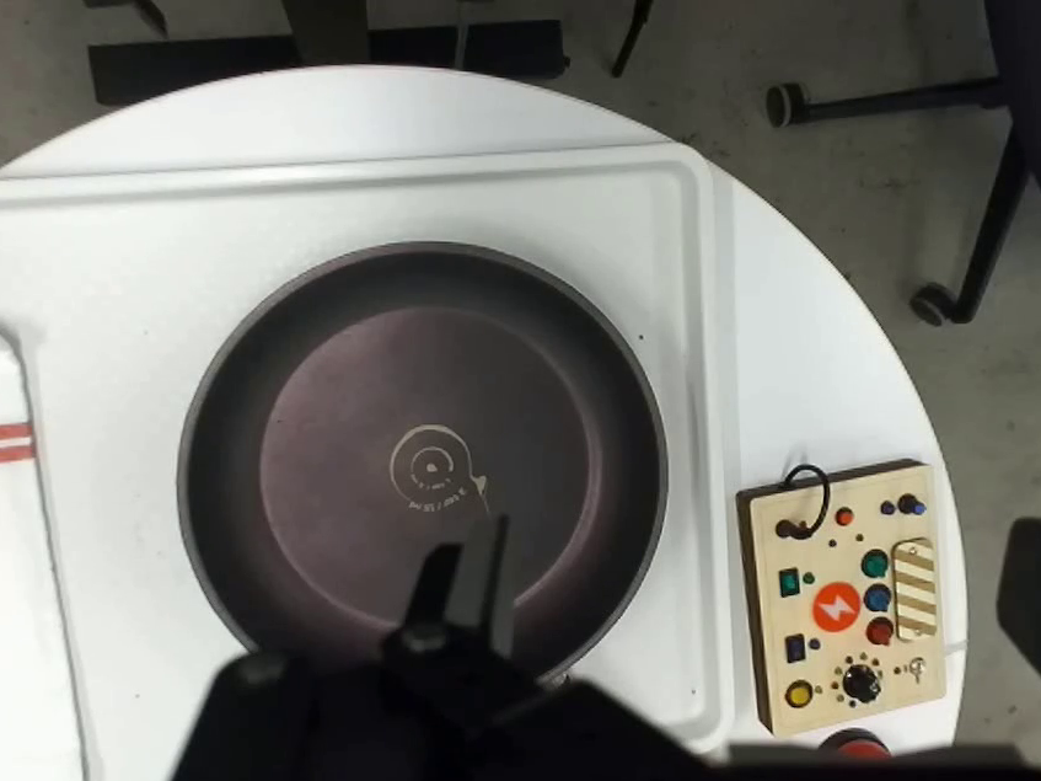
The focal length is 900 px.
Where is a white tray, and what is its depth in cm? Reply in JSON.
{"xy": [117, 492], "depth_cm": 59.4}
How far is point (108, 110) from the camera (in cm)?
112.1
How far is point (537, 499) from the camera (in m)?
0.635
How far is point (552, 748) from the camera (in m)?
0.090
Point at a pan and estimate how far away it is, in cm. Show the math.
Position in the image: (423, 455)
Edge pixels: (181, 452), (665, 463)
Apparent span = √((665 - 181)² + (463 - 452)²) = 484 px
True span ≈ 30.4 cm
Distance = focal length · true span / apparent span = 900 · 30.4 / 484 = 56.5 cm
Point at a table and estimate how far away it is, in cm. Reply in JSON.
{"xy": [792, 308], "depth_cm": 65.0}
